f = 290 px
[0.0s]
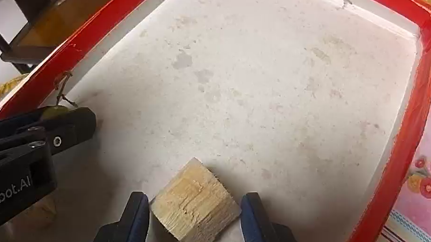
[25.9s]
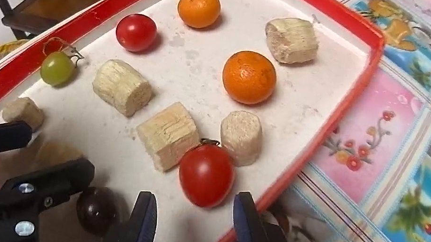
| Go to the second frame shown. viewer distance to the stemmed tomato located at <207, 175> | 5.4in |
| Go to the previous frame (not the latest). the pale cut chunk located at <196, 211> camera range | 4.3in |
